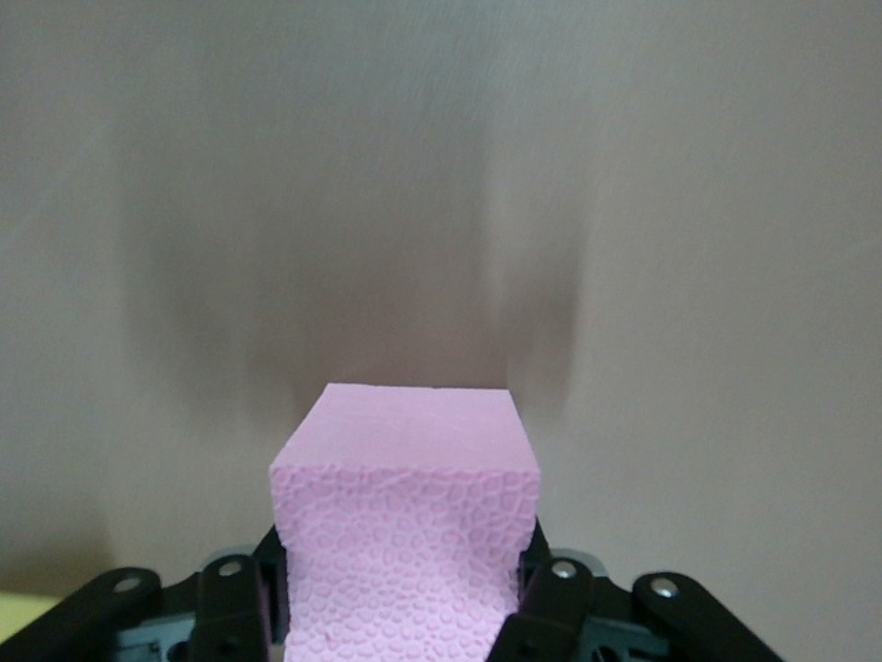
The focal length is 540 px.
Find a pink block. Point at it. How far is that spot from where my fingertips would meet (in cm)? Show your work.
Where the fingertips would meet: at (411, 539), depth ≈ 16.4 cm
Pink block: at (405, 488), depth ≈ 11.8 cm
Forward = object depth − fingertip depth = 11.8 − 16.4 = -4.6 cm
Right of the fingertips ≈ 0.2 cm
Down from the fingertips ≈ -2.9 cm
Distance = √(forward² + right² + down²) = √((-4.6)² + 0.2² + (-2.9)²) = 5.4 cm
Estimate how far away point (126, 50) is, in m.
0.15
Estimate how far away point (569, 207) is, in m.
0.17
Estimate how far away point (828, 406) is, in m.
0.19
